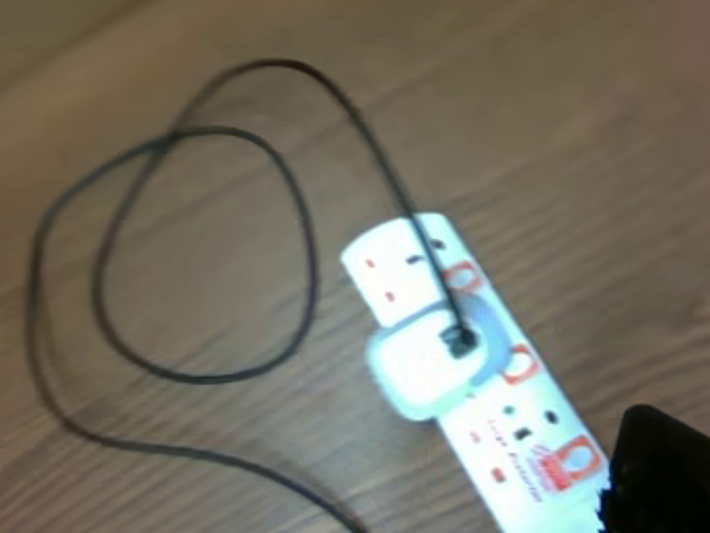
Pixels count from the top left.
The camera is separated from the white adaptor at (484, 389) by thirty-six centimetres.
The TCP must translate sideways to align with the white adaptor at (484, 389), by ten centimetres to the right.
